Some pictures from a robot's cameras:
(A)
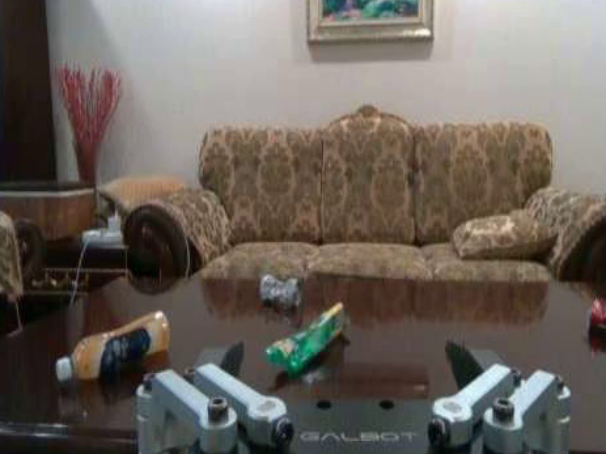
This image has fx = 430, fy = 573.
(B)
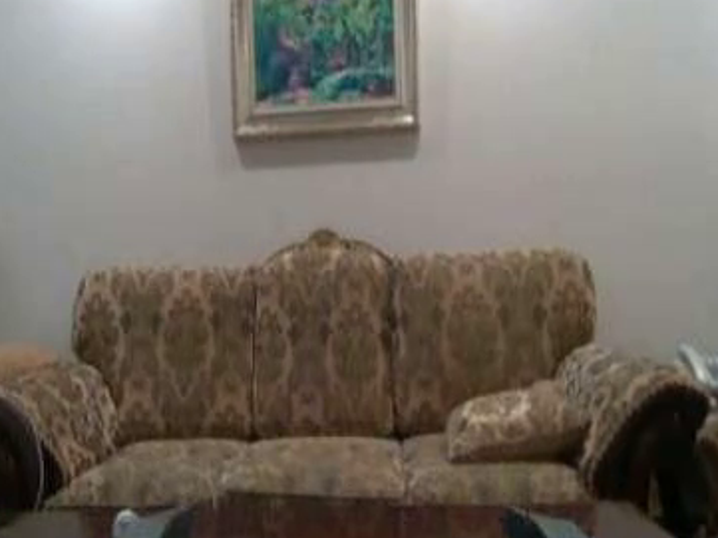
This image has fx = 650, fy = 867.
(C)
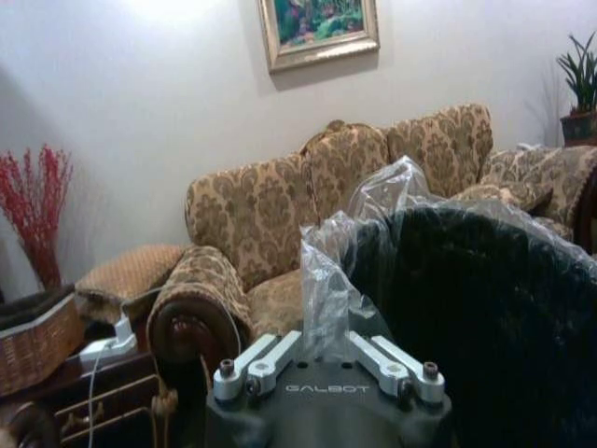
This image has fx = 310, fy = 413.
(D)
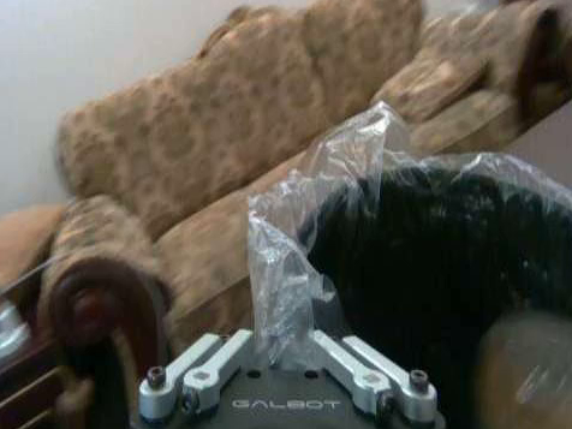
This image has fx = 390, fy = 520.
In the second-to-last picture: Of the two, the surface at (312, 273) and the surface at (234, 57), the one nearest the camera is the surface at (312, 273).
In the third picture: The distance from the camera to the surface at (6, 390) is 3.9 feet.
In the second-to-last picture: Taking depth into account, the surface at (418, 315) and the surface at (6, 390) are 5.2 feet apart.
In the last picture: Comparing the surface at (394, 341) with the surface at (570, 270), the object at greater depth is the surface at (394, 341).
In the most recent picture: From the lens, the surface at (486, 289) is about 1.0 feet away.
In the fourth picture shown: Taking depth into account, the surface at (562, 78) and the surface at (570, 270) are 6.7 feet apart.
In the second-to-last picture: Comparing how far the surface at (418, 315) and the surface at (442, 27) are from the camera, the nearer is the surface at (418, 315).
